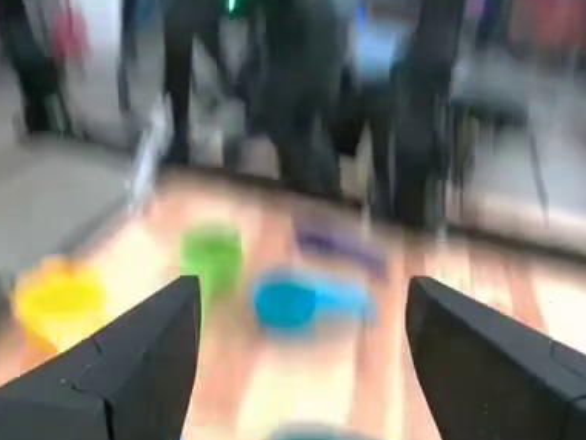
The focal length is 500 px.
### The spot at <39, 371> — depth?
Looks like 62 mm.

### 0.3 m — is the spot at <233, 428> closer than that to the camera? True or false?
False

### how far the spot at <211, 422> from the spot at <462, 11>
Somewhere around 502 mm.

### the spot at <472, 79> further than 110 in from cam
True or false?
False

